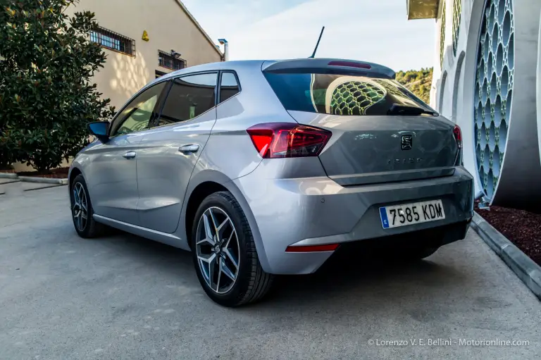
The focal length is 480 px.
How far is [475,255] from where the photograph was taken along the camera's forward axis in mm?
4023

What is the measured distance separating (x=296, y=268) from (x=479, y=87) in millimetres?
5299

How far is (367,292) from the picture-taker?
3.15 metres

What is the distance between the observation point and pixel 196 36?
73.8ft

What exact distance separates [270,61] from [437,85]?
53.5ft

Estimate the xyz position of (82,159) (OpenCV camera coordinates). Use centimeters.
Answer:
(-194, -21, 491)

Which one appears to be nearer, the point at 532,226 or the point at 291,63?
the point at 291,63

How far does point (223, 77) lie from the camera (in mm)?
3277

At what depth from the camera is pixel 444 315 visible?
276 cm

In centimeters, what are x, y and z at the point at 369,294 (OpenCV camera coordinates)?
(65, 75, 312)

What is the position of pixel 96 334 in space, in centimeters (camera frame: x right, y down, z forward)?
(-96, 86, 264)

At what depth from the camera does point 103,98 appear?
14.0 meters

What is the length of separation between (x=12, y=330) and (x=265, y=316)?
4.80 ft

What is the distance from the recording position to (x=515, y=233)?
179 inches

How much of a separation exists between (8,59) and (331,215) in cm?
1004

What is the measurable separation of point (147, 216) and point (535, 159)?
3844mm

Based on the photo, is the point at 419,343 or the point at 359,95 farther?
the point at 359,95

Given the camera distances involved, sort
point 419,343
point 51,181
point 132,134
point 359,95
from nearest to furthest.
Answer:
point 419,343 → point 359,95 → point 132,134 → point 51,181

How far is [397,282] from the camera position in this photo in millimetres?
3318

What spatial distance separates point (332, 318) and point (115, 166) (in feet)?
8.09

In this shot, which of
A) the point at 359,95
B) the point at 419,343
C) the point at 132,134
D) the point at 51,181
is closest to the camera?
the point at 419,343

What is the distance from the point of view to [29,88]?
9781 mm
